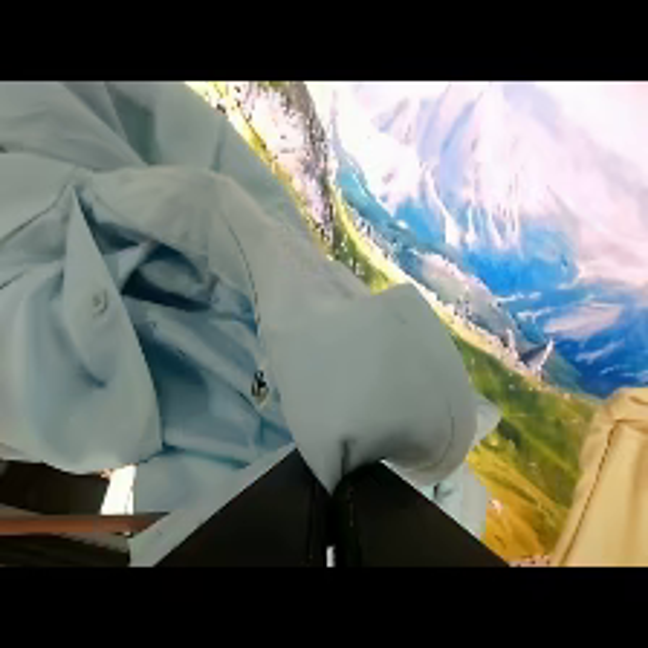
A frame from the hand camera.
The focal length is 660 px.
Operator: Range to the spot at [444, 131] in cm? Number only.
Robot: 54.5
Operator: What depth would a depth sensor at the camera report for the spot at [487, 337] in cm? Number only.
Robot: 57.4
Operator: depth of the spot at [490, 235]
I need it in cm. Number only.
Robot: 56.5
Operator: What is the depth value of the spot at [525, 192] in cm? Number only.
Robot: 56.7
Operator: please estimate depth for the spot at [623, 201]
I need it in cm. Number only.
Robot: 59.0
Operator: So is the spot at [559, 241] further from the camera than 40 centimeters, would you say? Yes or no?
Robot: yes
Operator: Distance between the spot at [559, 241] and the spot at [623, 201] please
I need it in cm. Number only.
Robot: 7.1
